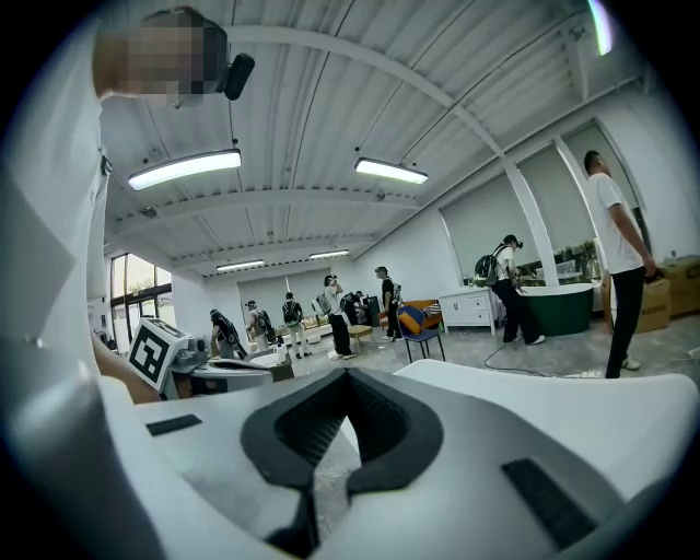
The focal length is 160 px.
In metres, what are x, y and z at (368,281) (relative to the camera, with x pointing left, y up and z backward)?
(-0.577, 0.075, -5.610)

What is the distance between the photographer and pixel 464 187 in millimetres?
2448

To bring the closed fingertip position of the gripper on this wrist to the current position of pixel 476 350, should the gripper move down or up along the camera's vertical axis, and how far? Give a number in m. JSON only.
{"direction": "down", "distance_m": 0.815}

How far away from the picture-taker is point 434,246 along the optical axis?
331.7cm

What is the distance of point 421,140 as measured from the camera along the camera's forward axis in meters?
1.50

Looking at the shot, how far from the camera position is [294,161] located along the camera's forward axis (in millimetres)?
1622

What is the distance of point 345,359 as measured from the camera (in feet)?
9.71

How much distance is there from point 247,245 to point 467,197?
4606 millimetres

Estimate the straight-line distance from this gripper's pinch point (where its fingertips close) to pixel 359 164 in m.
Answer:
1.99

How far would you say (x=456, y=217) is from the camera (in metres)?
2.81

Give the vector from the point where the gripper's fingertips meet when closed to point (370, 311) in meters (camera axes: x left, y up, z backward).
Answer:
(-0.571, -0.754, -4.718)

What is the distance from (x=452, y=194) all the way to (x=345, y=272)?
3.42 m

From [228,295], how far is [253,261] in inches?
69.12

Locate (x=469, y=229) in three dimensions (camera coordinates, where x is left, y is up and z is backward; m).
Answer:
(-2.221, 1.027, -2.634)

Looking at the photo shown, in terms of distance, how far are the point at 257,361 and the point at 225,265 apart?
10.194 feet

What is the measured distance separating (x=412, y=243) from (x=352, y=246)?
168.4 cm

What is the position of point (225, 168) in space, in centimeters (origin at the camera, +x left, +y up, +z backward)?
(140.2, 128.8, -136.8)

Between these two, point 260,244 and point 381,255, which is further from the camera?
point 381,255

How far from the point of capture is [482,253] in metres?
2.51

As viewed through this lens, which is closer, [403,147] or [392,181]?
[403,147]

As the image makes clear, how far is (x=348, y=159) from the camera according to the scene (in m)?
1.81

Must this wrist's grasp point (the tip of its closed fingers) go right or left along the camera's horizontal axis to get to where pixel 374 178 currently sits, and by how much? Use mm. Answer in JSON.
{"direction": "right", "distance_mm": 372}

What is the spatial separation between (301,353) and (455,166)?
493.2 cm

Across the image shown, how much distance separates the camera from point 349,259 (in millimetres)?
5009

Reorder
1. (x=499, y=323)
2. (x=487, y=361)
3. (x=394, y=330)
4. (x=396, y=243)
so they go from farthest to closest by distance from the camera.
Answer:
1. (x=396, y=243)
2. (x=394, y=330)
3. (x=499, y=323)
4. (x=487, y=361)

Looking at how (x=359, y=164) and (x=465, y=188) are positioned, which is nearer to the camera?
(x=359, y=164)

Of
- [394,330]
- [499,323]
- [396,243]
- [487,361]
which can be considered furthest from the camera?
[396,243]
